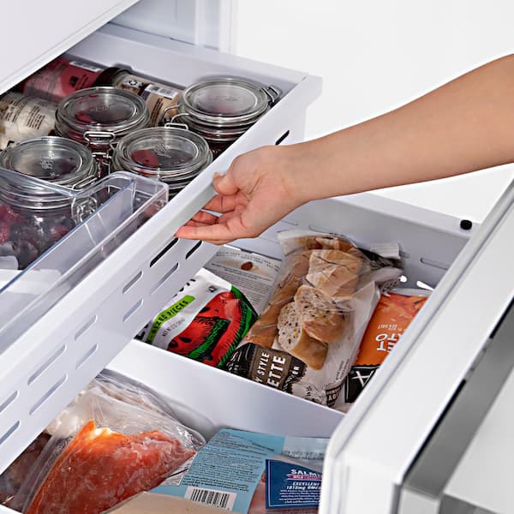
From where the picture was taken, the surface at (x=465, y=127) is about 129 centimetres away.
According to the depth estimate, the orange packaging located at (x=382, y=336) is 166 centimetres from the camera.
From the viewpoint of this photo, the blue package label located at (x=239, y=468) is 152 centimetres away.
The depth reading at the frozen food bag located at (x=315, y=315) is 165 centimetres.
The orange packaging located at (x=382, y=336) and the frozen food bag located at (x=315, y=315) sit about 9 centimetres from each other.
